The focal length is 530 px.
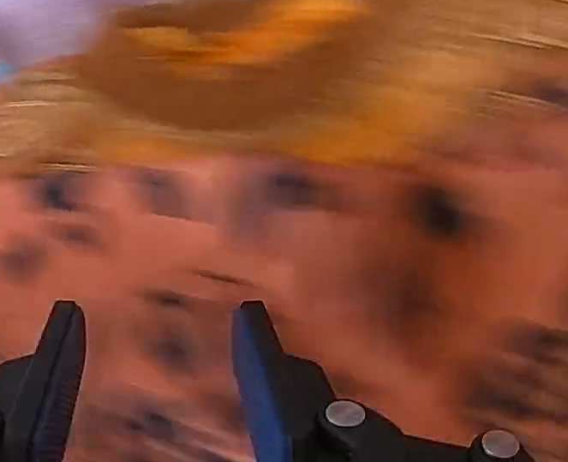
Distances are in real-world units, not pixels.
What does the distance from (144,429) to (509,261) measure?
0.102 metres

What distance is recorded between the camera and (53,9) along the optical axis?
0.791 feet

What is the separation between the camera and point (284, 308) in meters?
0.132

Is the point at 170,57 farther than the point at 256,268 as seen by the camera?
Yes

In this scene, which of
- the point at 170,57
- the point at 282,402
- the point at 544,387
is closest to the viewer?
the point at 282,402

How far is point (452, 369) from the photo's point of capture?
12.0 centimetres

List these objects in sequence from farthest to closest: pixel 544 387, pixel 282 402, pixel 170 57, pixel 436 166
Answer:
pixel 170 57 > pixel 436 166 > pixel 544 387 > pixel 282 402

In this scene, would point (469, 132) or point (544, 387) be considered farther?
point (469, 132)

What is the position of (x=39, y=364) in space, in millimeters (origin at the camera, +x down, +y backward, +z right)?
(25, -85, -42)

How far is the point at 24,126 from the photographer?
0.652 feet

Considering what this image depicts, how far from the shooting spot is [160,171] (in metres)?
0.158

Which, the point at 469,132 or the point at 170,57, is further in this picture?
the point at 170,57

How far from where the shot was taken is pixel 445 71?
0.153 meters

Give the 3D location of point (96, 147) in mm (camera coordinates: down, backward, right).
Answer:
(-31, -186, -69)

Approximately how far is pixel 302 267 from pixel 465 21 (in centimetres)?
9.4

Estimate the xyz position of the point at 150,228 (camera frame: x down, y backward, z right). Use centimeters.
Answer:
(-0.1, -15.2, -3.9)

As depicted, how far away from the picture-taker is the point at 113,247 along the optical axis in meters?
0.153

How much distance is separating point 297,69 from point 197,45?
4.3 cm

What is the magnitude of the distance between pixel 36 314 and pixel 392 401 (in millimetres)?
109

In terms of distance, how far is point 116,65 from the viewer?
194 millimetres

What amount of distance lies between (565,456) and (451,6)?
0.441 feet

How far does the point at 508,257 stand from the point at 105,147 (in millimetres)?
142

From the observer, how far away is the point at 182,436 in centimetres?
12.8
